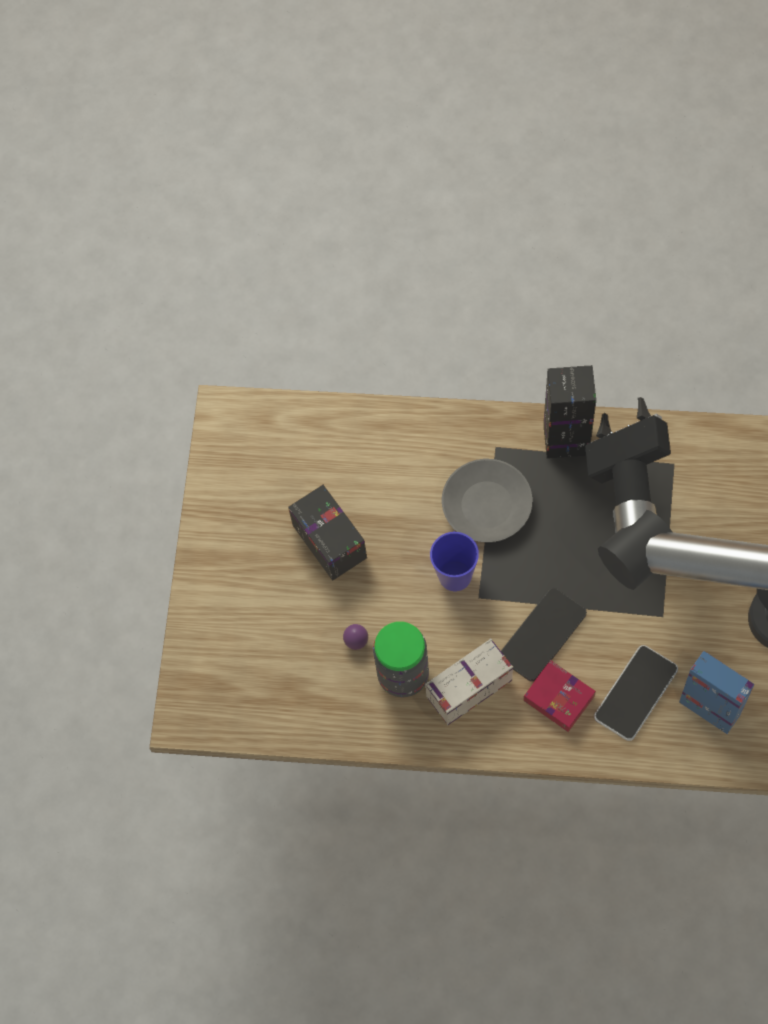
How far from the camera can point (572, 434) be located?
3101mm

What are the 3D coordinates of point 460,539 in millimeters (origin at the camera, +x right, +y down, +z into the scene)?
(127, 46, 3048)

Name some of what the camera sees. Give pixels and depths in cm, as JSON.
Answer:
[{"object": "cup", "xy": [454, 560], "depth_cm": 311.6}, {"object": "phone", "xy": [636, 693], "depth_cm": 301.0}]

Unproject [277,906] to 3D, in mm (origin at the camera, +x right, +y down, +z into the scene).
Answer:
(-218, 806, 3752)

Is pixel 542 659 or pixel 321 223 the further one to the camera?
pixel 321 223

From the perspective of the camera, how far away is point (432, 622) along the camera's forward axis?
3083 mm

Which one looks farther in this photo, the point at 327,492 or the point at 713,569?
the point at 327,492

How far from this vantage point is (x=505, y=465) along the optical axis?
10.371 feet

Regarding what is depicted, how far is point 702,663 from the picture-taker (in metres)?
2.850

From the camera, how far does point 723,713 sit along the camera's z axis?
114.66 inches

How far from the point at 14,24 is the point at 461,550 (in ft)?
7.504

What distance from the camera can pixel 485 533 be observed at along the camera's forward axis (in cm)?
312.7

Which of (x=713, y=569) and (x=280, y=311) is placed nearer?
(x=713, y=569)

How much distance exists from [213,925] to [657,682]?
1217 mm

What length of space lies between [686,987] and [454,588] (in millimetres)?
1107

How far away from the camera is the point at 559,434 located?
121.98 inches

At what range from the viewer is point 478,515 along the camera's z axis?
3148 millimetres

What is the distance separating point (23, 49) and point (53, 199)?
45.4cm
